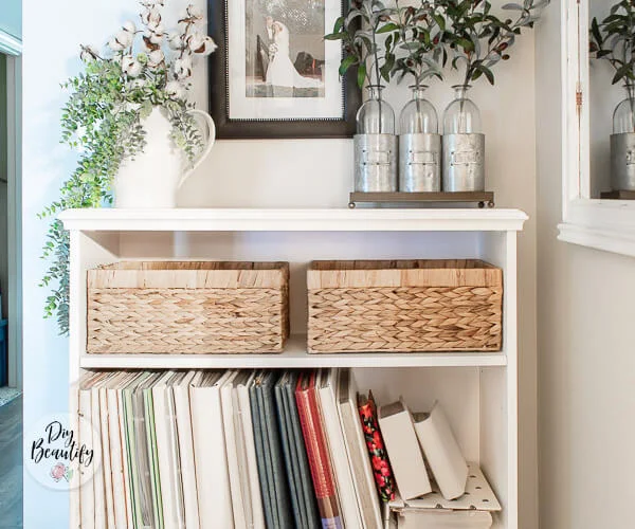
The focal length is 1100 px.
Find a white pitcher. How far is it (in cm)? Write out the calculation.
Position in the image: (158, 165)
Edges: (122, 207), (202, 111)
Size in the image = √((202 − 122)² + (207 − 111)²) = 125 px
Real size ≈ 22.6 cm
Depth = focal length × real size ÷ size in the image = 1100 × 22.6 ÷ 125 = 198.9 cm
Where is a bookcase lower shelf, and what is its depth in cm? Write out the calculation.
Position in the image: (302, 360)
Edges: (79, 360), (505, 360)
Size in the image = 505 − 79 = 426 px
Real size ≈ 73.2 cm
Depth = focal length × real size ÷ size in the image = 1100 × 73.2 ÷ 426 = 189.0 cm
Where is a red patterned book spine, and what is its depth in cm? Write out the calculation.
Position in the image: (377, 449)
Edges: (364, 398), (389, 500)
Size in the image = √((389 − 364)² + (500 − 398)²) = 105 px
Real size ≈ 18.5 cm
Depth = focal length × real size ÷ size in the image = 1100 × 18.5 ÷ 105 = 193.8 cm
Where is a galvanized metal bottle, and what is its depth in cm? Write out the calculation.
Position in the image: (419, 145)
Edges: (418, 86), (420, 192)
Size in the image = √((420 − 418)² + (192 − 86)²) = 106 px
Real size ≈ 19.6 cm
Depth = focal length × real size ÷ size in the image = 1100 × 19.6 ÷ 106 = 203.4 cm
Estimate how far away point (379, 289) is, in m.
1.88
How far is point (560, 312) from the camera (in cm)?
199.2
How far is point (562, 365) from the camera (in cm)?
198.2
